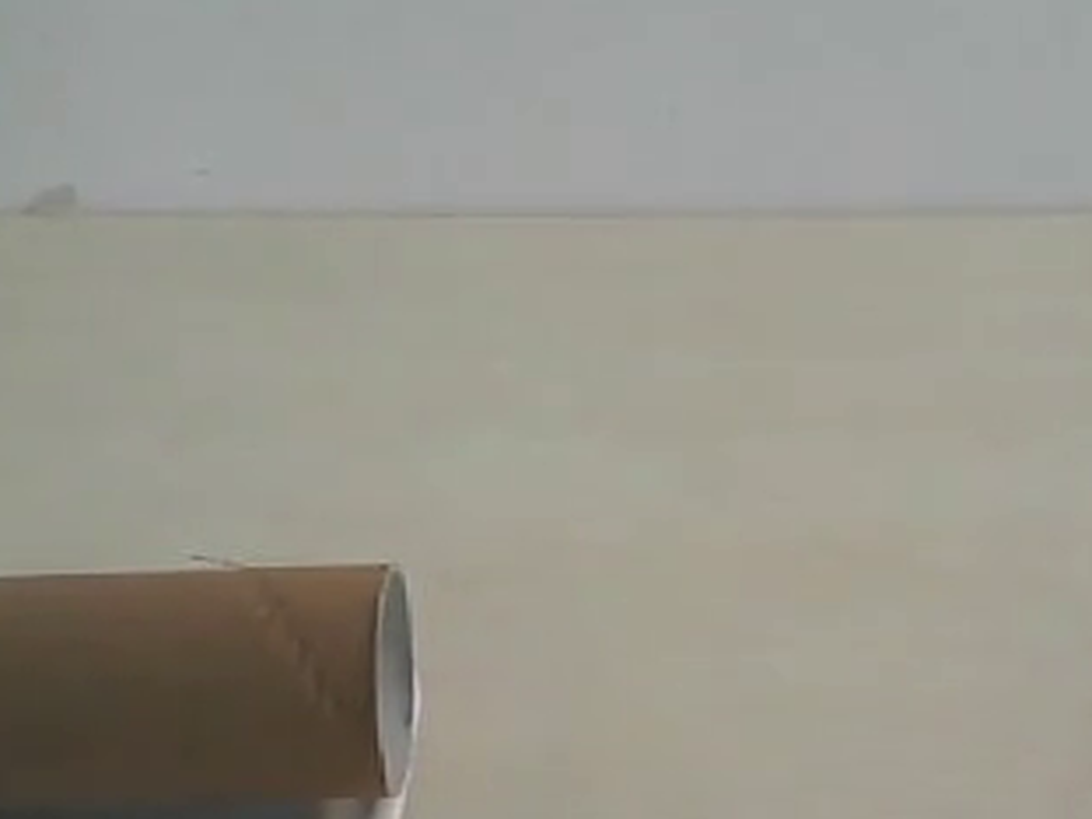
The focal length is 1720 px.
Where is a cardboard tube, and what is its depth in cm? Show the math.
Position in the image: (236, 684)
Endpoints: (11, 579), (19, 807)
Apparent span = √((19 − 11)² + (807 − 579)²) = 228 px
Physical span ≈ 4.7 cm
Distance = focal length × physical span ÷ apparent span = 1720 × 4.7 ÷ 228 = 35.5 cm
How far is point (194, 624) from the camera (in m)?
0.349
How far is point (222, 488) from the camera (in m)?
0.503
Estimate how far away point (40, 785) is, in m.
0.351
